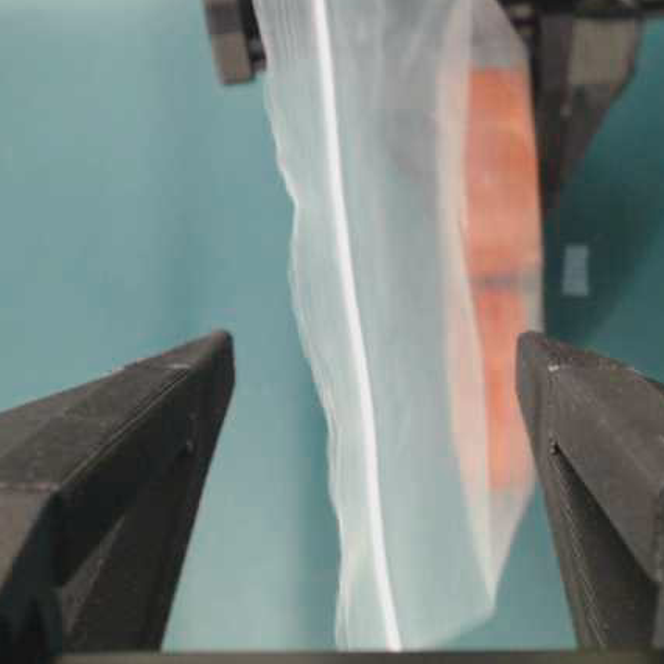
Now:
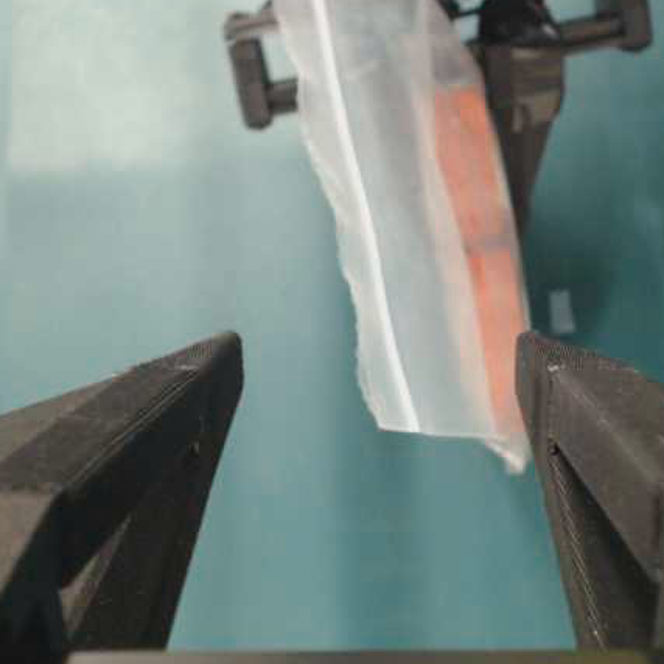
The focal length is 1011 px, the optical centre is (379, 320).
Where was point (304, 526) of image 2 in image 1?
[303, 499]
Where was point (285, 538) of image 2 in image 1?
[284, 508]
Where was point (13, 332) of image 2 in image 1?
[2, 255]
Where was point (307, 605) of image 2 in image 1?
[301, 573]
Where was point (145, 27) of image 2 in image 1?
out of view
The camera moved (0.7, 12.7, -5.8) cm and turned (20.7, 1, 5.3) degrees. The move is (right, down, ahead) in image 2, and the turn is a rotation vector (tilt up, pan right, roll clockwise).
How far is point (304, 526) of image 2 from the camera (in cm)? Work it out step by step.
Same point in image 1: (303, 499)
Lens distortion: small
Without the rotation = (303, 499) rotated by (-20.7, -1, -5.3) degrees = (311, 930)
Disparity in y = 930 − 526 = 404 px
Pixels from centre = 930 − 320 = 610 px
Depth = (focal length × move down − pixels from centre × move ahead) ÷ disparity = (1011 × 12.7 − 610 × (-5.8)) ÷ 404 = (12839.7 − (-3538)) ÷ 404 = 16377.7 ÷ 404 = 40.5 cm
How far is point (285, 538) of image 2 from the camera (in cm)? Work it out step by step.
Same point in image 1: (284, 508)
Lens distortion: small
Without the rotation = (284, 508) rotated by (-20.7, -1, -5.3) degrees = (290, 944)
Disparity in y = 944 − 538 = 406 px
Pixels from centre = 944 − 320 = 624 px
Depth = (focal length × move down − pixels from centre × move ahead) ÷ disparity = (1011 × 12.7 − 624 × (-5.8)) ÷ 406 = (12839.7 − (-3619.2)) ÷ 406 = 16458.9 ÷ 406 = 40.5 cm
